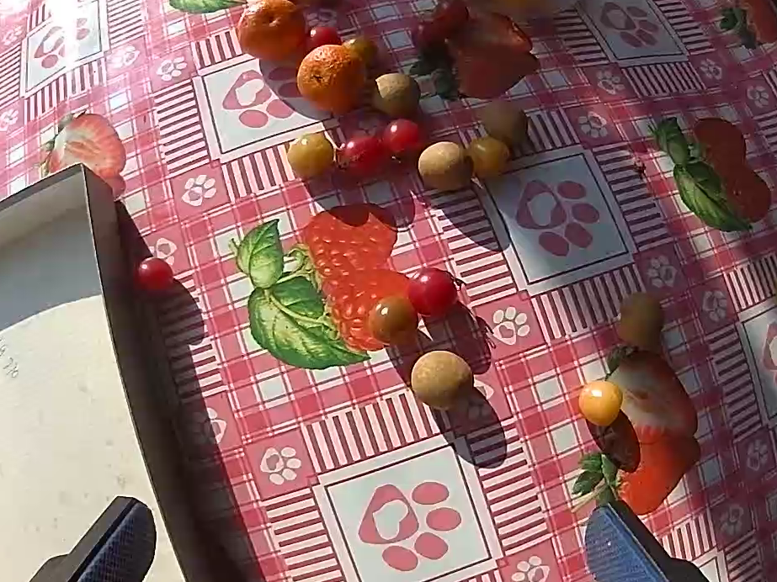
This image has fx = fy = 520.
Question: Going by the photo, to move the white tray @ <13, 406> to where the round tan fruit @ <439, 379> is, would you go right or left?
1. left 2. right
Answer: 2.

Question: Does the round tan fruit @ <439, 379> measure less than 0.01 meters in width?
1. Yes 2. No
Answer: 2.

